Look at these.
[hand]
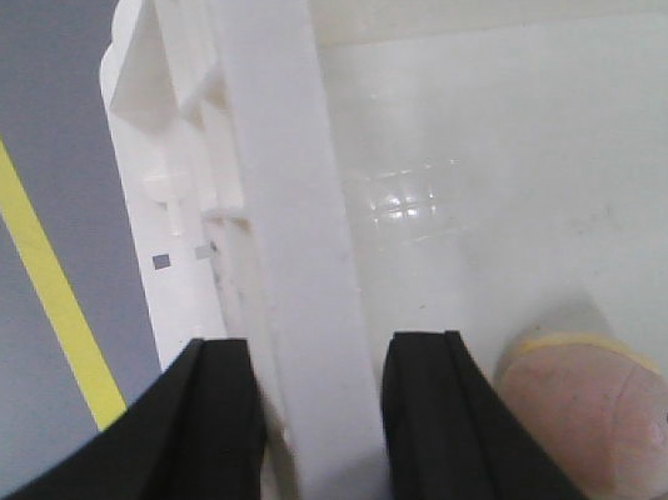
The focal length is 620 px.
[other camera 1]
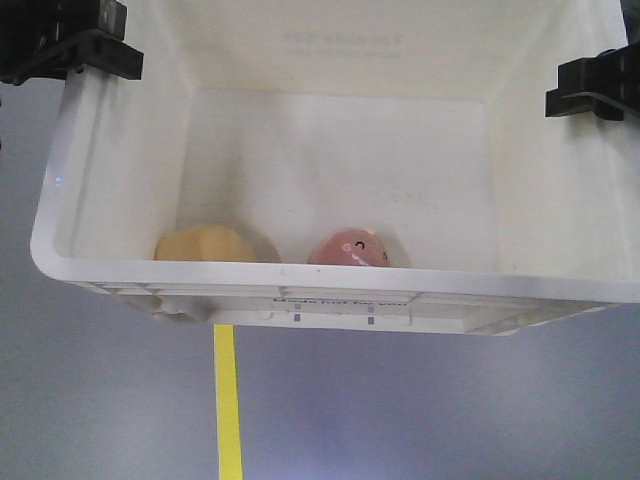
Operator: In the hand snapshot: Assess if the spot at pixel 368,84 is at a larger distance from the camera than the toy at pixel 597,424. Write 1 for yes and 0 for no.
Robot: 1
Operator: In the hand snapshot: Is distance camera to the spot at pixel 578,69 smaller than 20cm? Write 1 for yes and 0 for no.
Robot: 0
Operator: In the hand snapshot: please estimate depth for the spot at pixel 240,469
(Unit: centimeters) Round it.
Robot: 8
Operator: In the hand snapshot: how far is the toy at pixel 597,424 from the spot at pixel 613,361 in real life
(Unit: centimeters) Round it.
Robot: 4
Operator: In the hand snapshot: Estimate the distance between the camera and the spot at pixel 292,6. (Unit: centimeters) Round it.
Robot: 9
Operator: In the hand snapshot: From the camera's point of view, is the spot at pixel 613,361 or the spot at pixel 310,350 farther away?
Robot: spot at pixel 613,361
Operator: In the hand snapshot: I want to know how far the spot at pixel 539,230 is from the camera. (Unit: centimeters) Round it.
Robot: 38
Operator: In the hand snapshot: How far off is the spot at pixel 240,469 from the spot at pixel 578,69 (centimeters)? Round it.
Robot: 37
